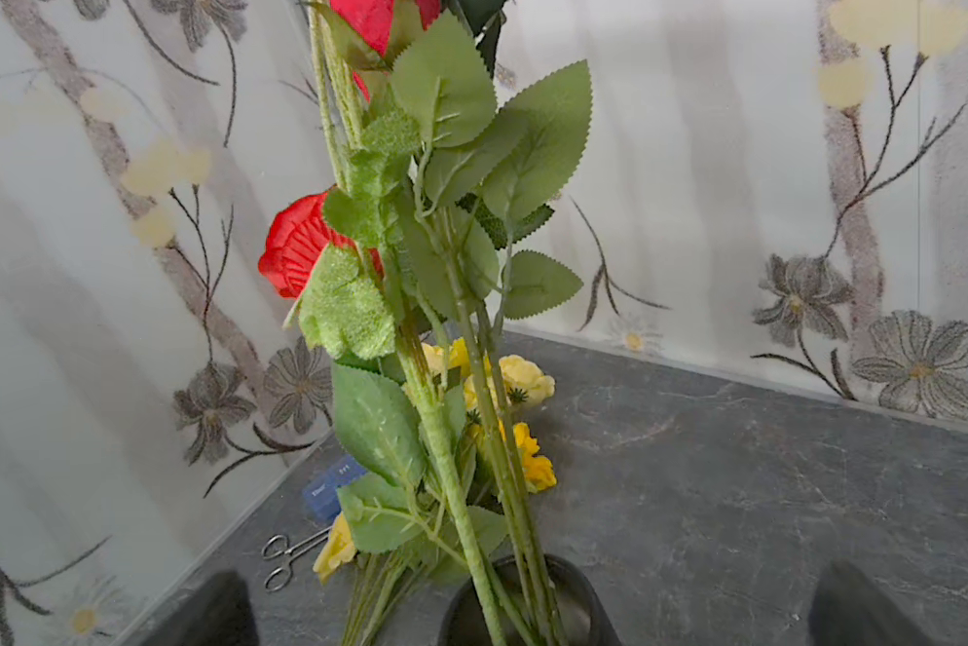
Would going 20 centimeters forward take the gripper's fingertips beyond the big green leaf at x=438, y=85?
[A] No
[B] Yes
B
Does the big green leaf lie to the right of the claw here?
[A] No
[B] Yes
A
